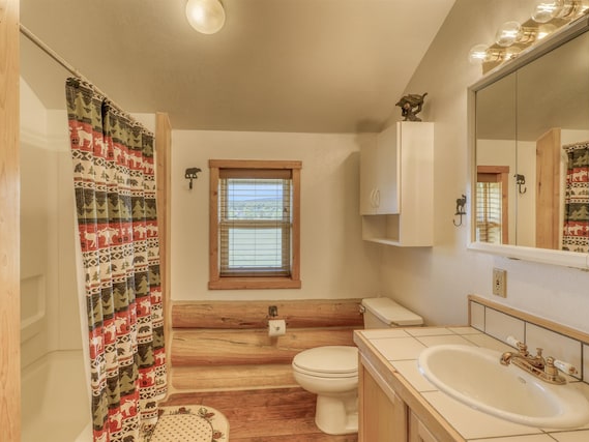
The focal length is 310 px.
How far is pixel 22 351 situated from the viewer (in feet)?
6.37

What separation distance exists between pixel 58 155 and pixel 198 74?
1.20m

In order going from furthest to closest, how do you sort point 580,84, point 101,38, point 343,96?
point 343,96, point 101,38, point 580,84

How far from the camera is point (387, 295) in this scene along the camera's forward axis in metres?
2.49

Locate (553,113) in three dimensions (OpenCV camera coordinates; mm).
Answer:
(884, -368, 1046)

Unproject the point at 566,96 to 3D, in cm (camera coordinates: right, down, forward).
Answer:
(90, -41, 101)

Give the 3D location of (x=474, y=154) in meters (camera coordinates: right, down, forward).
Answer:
(0.83, -0.31, 1.42)

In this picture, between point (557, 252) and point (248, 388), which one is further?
point (248, 388)

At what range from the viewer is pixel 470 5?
5.14ft

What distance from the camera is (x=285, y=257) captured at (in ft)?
8.68

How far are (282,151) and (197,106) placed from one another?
0.73m

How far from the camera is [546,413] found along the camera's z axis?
875 mm

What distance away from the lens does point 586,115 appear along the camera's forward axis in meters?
0.94

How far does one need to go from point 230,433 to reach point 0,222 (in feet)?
5.83

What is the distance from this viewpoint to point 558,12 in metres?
1.00

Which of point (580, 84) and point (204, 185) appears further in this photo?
point (204, 185)

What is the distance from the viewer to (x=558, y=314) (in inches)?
42.7

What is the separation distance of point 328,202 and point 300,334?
1112mm

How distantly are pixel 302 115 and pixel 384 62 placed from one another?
681mm

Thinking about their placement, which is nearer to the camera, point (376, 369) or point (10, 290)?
point (10, 290)

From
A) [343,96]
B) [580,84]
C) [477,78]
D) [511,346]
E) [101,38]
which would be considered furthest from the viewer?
[343,96]

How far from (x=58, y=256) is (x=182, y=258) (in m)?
0.84

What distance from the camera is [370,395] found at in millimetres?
1269
